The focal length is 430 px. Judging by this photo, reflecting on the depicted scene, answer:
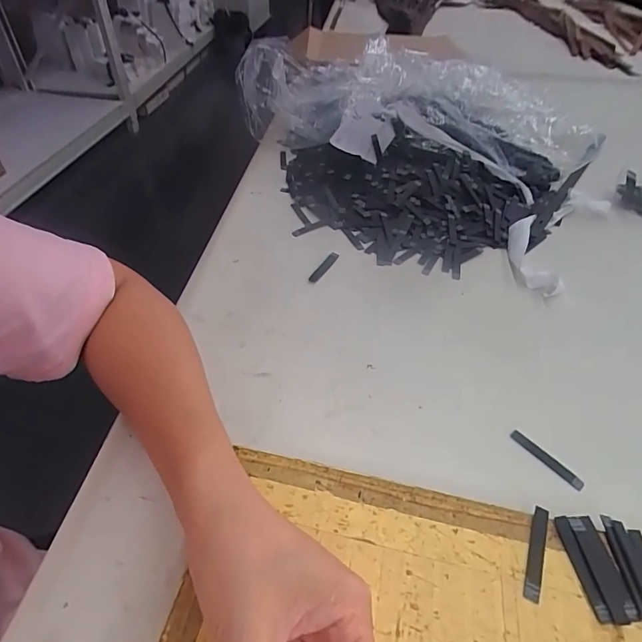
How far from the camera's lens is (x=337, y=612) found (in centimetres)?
19.4

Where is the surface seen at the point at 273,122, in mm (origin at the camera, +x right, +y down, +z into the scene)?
(-77, -320, 696)

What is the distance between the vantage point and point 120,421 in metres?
0.326

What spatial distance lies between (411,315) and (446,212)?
202mm

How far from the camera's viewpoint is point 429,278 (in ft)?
1.663

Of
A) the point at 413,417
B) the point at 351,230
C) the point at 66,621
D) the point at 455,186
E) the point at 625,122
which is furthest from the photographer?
the point at 625,122

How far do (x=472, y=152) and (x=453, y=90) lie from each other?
0.476 ft

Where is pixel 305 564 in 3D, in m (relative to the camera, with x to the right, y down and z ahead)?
(-0.007, 0.114, 0.203)

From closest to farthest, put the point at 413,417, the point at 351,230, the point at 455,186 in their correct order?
the point at 413,417, the point at 351,230, the point at 455,186

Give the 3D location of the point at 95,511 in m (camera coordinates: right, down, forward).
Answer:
(-0.153, 0.129, 0.292)

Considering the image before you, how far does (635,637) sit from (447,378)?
21.4 centimetres

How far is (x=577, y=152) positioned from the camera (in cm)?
63.5

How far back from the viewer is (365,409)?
37.1cm

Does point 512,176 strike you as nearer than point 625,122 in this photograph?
Yes

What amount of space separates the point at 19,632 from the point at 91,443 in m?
0.404

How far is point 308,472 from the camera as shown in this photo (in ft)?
1.013

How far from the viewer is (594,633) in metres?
0.252

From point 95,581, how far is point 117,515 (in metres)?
0.039

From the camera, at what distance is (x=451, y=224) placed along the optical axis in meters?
0.576

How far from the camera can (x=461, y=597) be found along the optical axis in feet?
0.855

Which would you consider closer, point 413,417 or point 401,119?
point 413,417

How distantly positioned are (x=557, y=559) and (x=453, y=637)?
88 mm
